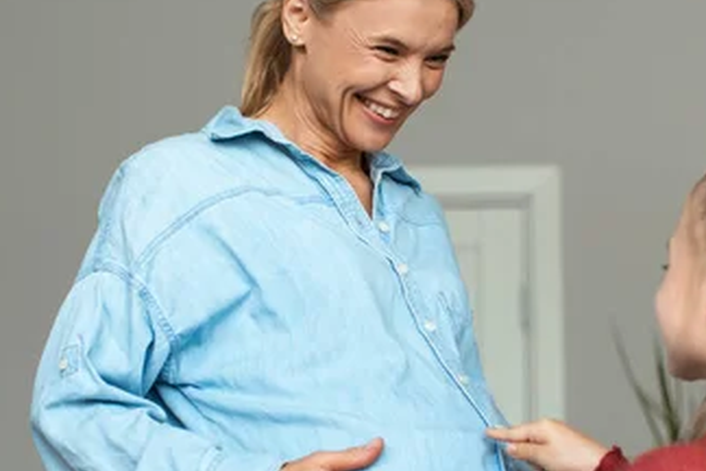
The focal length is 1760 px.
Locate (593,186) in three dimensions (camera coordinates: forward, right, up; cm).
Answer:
(465, 64, 13)

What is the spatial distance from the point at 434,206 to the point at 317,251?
1.02 feet

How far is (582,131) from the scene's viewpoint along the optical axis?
15.4ft

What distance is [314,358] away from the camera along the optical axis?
5.64 ft

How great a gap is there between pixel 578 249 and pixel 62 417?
3091 millimetres

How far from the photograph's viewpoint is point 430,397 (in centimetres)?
175

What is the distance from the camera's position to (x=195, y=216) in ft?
5.74

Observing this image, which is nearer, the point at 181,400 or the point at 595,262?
the point at 181,400

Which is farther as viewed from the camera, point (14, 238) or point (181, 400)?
point (14, 238)

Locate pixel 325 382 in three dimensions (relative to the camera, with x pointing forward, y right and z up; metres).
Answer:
(1.71, -0.03, -0.14)

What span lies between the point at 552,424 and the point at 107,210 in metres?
0.49

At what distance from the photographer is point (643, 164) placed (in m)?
4.66

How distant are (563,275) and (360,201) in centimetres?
275

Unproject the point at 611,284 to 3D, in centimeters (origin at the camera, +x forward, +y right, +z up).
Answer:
(459, 68, -13)

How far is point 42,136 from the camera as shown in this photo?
15.8 feet

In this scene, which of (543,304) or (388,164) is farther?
(543,304)

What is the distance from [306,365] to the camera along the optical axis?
1.72 metres

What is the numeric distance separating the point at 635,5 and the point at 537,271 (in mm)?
784

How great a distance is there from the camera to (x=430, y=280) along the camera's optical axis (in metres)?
1.89

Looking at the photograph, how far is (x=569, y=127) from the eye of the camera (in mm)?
4691

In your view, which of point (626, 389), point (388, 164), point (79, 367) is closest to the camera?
point (79, 367)

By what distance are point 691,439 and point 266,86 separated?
0.69 m

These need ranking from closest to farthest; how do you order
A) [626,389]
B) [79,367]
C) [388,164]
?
[79,367] < [388,164] < [626,389]
